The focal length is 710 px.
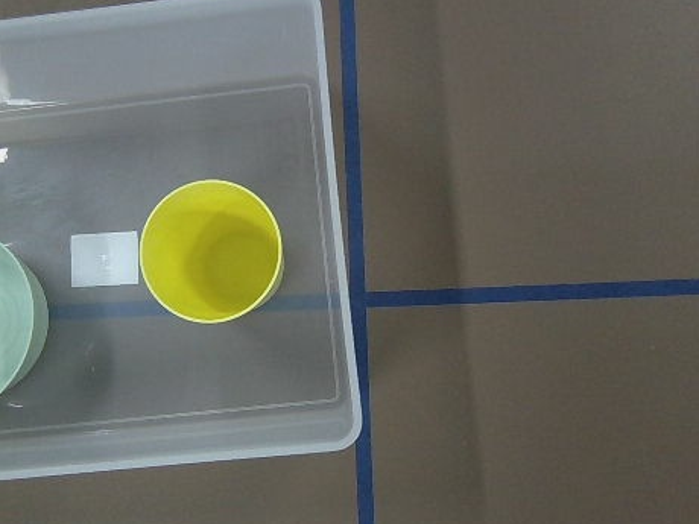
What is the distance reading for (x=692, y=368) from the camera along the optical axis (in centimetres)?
43.7

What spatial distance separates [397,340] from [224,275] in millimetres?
118

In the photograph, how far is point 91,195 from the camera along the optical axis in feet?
1.53

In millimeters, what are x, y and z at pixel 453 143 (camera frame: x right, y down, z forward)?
(67, -76, 459)

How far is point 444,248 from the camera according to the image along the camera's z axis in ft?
1.48

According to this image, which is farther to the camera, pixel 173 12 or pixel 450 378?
pixel 450 378

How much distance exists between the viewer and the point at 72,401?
451mm

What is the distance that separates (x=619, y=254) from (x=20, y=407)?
1.295ft

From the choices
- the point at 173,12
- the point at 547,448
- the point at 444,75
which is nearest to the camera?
the point at 173,12

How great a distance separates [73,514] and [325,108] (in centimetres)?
29.9

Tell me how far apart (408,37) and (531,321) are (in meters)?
0.20

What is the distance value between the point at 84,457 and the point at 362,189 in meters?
0.23

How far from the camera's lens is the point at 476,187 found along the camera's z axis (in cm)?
45.6

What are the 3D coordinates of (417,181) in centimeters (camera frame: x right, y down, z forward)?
(4.4, -5.2, 45.8)

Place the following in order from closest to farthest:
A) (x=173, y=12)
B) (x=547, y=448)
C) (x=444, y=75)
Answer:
1. (x=173, y=12)
2. (x=547, y=448)
3. (x=444, y=75)

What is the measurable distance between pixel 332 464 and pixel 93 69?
0.28m

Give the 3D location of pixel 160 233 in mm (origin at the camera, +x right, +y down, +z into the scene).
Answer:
(-106, -16, 397)

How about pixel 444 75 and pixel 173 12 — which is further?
pixel 444 75

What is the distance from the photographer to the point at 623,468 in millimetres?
431

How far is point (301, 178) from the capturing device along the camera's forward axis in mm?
461

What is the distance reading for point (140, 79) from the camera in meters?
0.45

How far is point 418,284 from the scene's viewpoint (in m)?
0.45

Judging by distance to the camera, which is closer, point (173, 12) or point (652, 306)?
point (173, 12)
